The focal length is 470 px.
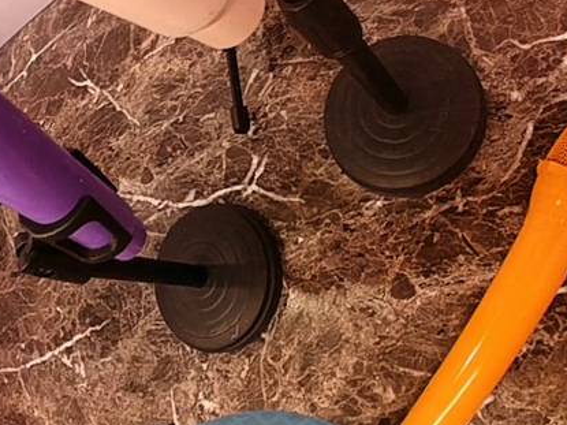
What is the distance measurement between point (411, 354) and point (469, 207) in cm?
9.6

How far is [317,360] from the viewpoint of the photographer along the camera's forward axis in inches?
11.84

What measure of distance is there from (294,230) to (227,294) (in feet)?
0.211

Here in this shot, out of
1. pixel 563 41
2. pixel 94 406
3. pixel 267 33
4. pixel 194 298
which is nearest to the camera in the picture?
pixel 563 41

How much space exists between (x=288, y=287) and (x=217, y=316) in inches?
2.12

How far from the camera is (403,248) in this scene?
0.285 m

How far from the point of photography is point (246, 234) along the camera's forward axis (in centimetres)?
32.6

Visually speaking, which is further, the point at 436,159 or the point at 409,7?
the point at 409,7

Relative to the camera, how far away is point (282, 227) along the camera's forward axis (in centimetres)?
33.2

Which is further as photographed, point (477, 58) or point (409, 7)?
point (409, 7)

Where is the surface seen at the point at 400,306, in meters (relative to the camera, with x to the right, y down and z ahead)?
(0.073, 0.058, 0.280)

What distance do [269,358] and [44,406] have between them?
30.9 cm

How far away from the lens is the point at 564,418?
21.7 cm

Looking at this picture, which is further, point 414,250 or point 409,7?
point 409,7

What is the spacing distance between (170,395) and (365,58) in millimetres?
297

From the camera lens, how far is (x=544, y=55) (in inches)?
10.05

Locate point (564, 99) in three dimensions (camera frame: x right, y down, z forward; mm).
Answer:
(173, -69, 246)

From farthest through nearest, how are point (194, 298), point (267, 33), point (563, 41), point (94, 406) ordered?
point (94, 406), point (267, 33), point (194, 298), point (563, 41)

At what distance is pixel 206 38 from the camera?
0.404 feet

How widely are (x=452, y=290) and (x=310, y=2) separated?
185 millimetres

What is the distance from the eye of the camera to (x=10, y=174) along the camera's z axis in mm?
142

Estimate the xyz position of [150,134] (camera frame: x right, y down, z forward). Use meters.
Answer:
(-0.122, -0.072, 0.418)

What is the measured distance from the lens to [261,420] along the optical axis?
6.8cm
